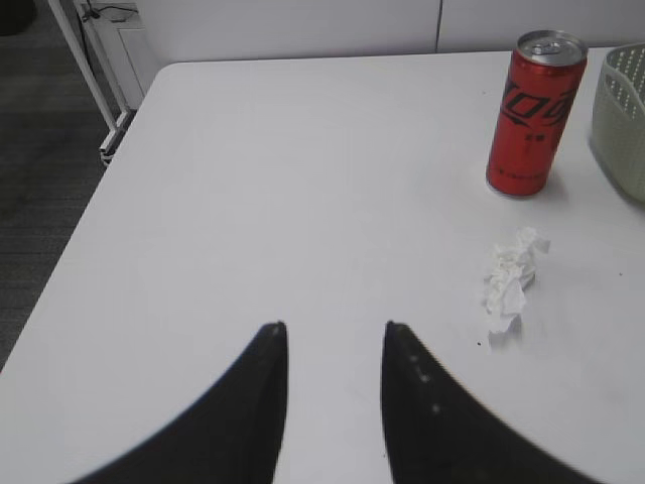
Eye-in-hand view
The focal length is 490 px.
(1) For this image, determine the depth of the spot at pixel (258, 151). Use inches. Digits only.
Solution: 22
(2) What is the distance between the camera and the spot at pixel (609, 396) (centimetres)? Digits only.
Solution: 34
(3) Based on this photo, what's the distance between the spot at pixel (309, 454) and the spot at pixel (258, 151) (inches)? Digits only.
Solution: 13
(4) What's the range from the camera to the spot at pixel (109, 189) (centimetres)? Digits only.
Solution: 52
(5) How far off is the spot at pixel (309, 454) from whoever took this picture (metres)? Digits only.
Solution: 0.33
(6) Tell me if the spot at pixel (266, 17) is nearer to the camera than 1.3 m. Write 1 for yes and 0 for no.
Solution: 1
